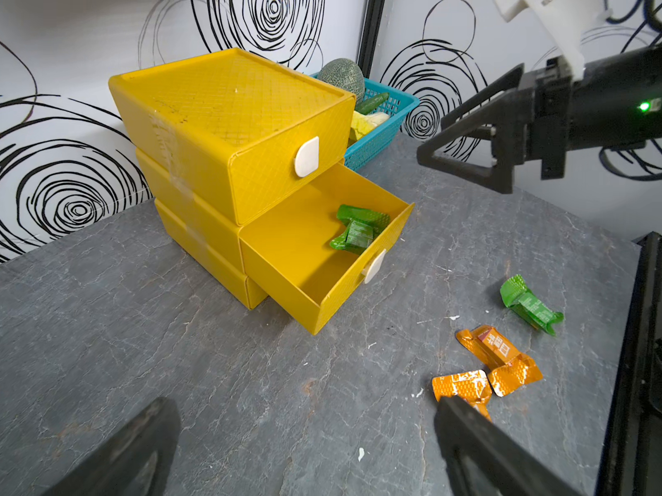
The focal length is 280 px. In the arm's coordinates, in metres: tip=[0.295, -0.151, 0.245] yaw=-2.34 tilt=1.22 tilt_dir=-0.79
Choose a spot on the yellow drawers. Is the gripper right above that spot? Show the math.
Yellow drawers: pixel (238, 141)
Spot straight below the gripper: (290, 485)
Offset right in the picture ≈ -0.058 m
Offset up in the picture ≈ 0.200 m
Picture right, in the arm's axes = (cos(yaw), sin(yaw)) = (cos(-2.34), sin(-2.34)) = (-0.696, -0.718)
Picture up, in the arm's axes = (-sin(yaw), cos(yaw)) = (0.718, -0.696)
Move = offset right · picture right + offset up · picture up = -0.058 · (-0.696, -0.718) + 0.200 · (0.718, -0.696) = (0.184, -0.098) m
New position = tip + move = (0.295, -0.151) + (0.184, -0.098) = (0.479, -0.249) m
Distance to move = √(0.184² + (-0.098)²) = 0.208 m
Lined up (within 0.02 m)? 0.208 ≥ 0.02, so no
